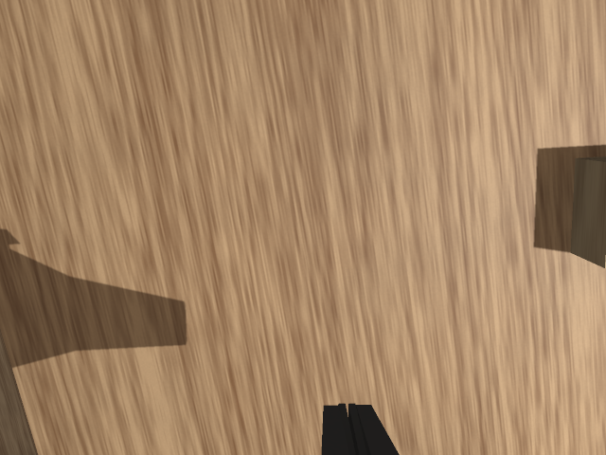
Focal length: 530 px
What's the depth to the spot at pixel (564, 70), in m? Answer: about 0.180 metres
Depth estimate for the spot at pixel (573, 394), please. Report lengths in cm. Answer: about 20.5 centimetres
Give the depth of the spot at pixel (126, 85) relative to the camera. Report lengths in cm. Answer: about 17.4 centimetres
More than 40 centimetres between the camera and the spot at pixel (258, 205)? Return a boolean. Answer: false
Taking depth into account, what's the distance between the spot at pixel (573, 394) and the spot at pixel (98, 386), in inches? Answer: about 7.1 inches
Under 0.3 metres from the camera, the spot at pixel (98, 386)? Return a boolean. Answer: true
